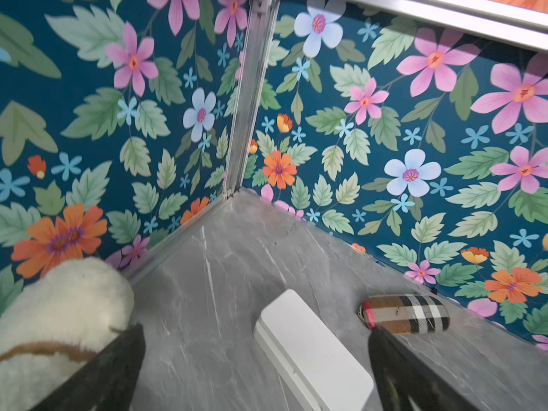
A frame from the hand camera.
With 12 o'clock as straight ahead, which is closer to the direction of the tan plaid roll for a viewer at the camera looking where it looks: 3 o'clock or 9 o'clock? 3 o'clock
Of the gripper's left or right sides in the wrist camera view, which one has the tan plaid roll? right
